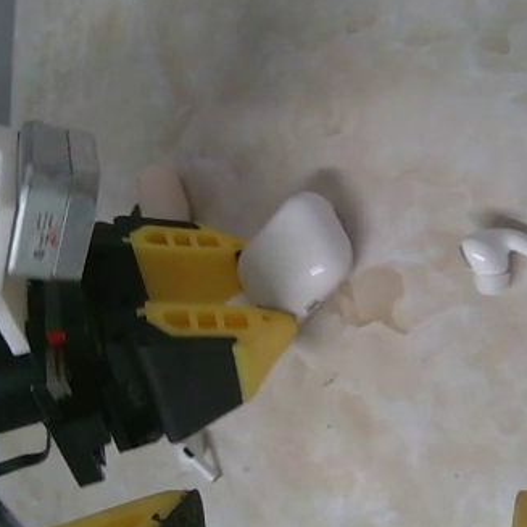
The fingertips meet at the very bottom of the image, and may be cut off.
For this frame, decide whether the end effector is aligned with the earbud to within 20 millimetres. Format: JSON
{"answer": false}

What is the depth gap between the gripper fingertips and the earbud, along the approach direction only? Give it in mm. Format: JSON
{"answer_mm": 125}

